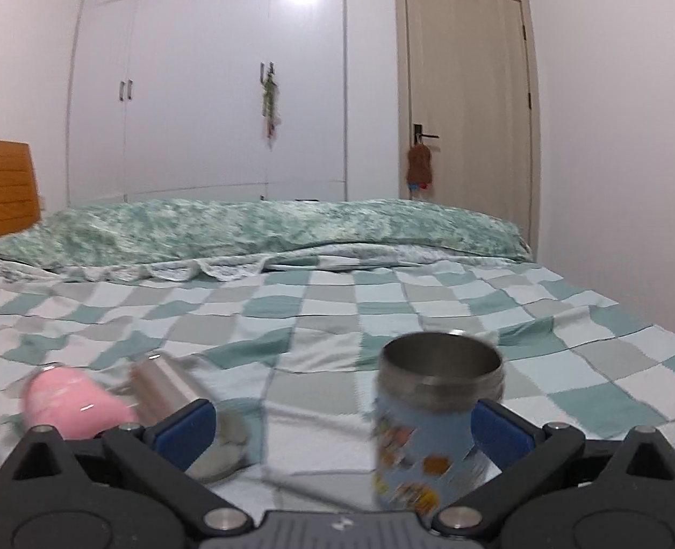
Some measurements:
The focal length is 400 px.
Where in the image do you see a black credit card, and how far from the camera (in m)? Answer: I don't see the black credit card anywhere in the frame.
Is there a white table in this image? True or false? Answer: false
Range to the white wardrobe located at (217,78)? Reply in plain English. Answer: The camera sees the white wardrobe located at (217,78) at a depth of 1.96 m.
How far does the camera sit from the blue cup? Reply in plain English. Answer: The estimated depth of the blue cup from the camera is 0.20 m.
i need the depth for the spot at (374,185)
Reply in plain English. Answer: The camera is separated from the spot at (374,185) by 2.16 m.
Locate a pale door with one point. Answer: (469,105)
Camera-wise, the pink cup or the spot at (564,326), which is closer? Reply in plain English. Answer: Looking at the pink cup and the spot at (564,326), the camera sits closer to the pink cup.
